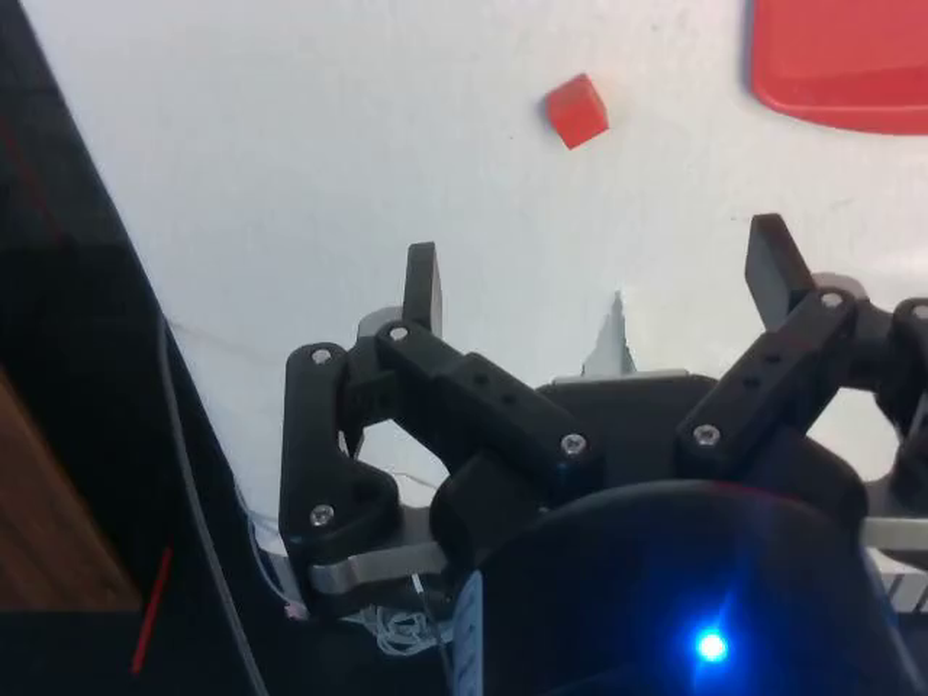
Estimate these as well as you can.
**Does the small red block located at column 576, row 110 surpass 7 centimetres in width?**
no

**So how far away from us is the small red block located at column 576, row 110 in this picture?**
Around 56 centimetres.

